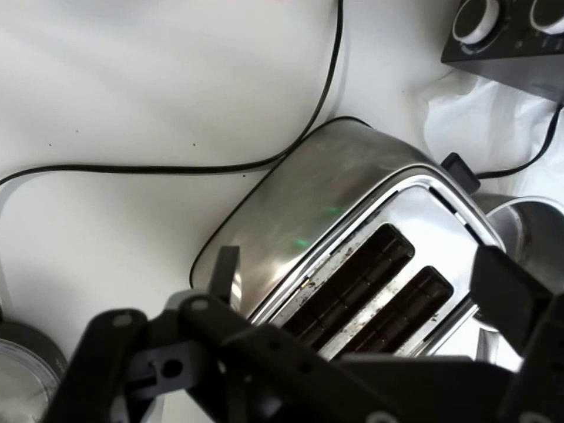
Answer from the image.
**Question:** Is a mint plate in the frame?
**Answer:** no

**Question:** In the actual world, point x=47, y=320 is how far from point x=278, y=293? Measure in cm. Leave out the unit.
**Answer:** 30.2

